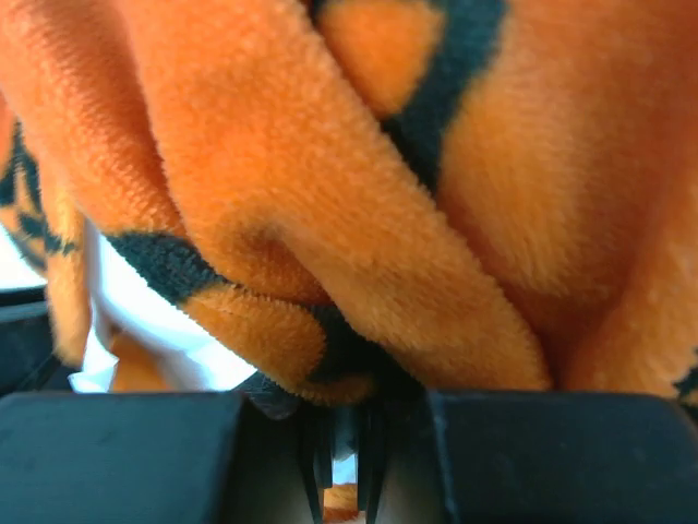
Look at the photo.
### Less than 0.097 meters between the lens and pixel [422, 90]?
yep

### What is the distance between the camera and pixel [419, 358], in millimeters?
It's roughly 76 millimeters from the lens.

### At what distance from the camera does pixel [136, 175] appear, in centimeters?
Maybe 7.1 centimeters.

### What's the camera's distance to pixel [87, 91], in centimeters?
Close to 6.7 centimeters.

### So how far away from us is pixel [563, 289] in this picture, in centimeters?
7.1 centimeters, roughly.

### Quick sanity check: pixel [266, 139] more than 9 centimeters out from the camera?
nope

